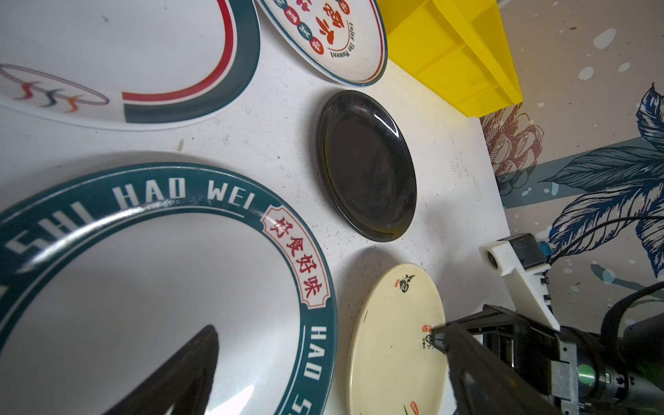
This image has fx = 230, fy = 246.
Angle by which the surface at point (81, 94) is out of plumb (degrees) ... 66
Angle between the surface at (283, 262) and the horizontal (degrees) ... 14
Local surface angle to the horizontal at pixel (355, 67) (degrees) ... 23
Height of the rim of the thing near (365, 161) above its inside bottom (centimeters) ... 1.5
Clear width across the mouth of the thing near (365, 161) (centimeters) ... 13.2
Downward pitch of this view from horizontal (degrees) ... 48
